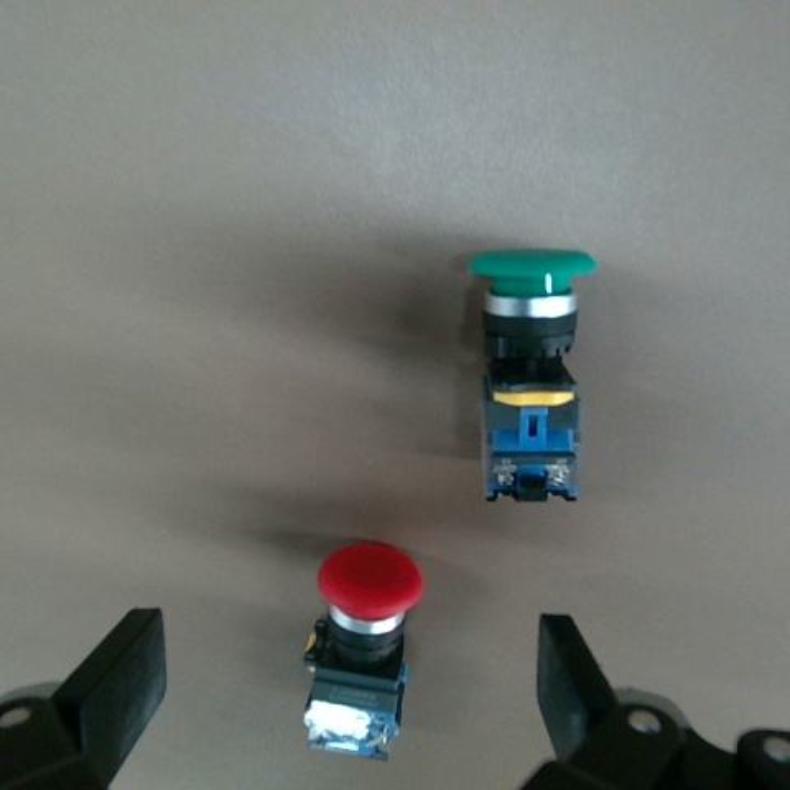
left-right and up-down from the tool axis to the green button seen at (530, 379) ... Right 5.1 cm; up 6.1 cm
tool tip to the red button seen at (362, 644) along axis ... 6.2 cm
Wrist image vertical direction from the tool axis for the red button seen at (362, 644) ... Down
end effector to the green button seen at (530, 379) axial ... 3.9 cm
